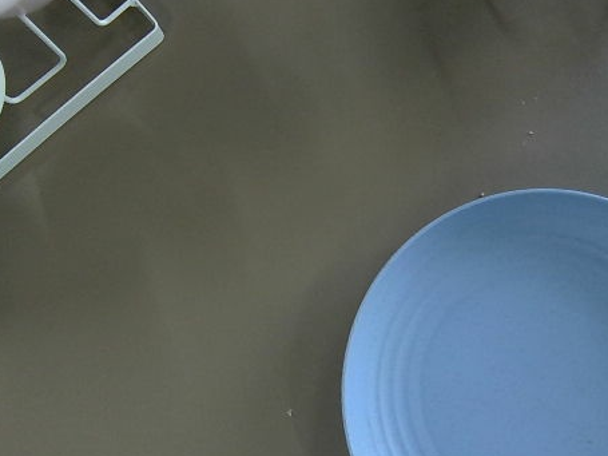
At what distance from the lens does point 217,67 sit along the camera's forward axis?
39.5 centimetres

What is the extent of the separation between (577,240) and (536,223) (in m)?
0.026

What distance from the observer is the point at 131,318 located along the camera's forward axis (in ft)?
1.211

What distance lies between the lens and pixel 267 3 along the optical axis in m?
0.402

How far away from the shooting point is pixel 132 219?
380 mm

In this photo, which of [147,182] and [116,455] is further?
[147,182]

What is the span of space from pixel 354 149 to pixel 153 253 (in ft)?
0.452

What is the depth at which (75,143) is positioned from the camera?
1.283ft

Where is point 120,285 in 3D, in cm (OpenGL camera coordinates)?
(-11.0, -3.5, -37.3)

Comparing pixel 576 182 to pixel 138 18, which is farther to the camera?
pixel 138 18

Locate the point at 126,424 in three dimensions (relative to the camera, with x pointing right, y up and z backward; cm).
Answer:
(-10.3, -11.4, -35.8)

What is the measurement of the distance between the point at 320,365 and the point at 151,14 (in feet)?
0.806

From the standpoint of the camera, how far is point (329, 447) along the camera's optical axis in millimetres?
351

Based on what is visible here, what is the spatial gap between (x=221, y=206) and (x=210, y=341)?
0.081m

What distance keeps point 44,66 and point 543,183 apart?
31.7 centimetres

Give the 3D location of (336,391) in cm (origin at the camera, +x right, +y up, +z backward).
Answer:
(1.9, -9.5, -35.7)

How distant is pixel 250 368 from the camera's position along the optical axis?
36.1 centimetres

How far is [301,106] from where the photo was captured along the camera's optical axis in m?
0.388

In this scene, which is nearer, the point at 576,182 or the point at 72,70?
the point at 576,182

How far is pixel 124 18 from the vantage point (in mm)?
401
